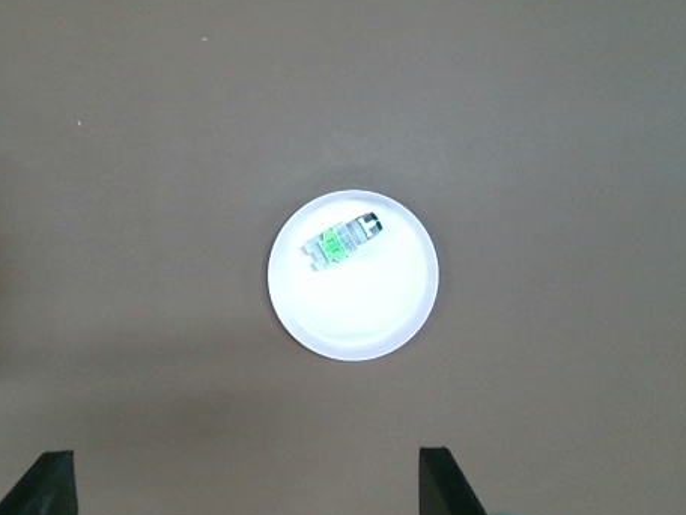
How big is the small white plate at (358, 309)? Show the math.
True span ≈ 18.4 cm
Edge pixels: (268, 276), (438, 276)
Apparent span = 438 - 268 = 170 px
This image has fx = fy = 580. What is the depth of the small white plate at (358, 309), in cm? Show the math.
Distance from the camera = focal length × true span / apparent span = 580 × 18.4 / 170 = 62.8 cm
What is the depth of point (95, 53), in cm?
64.1
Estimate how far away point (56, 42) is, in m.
0.64
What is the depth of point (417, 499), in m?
0.65
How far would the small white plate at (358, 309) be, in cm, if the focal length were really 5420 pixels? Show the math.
Distance from the camera = focal length × true span / apparent span = 5420 × 18.4 / 170 = 586.6 cm
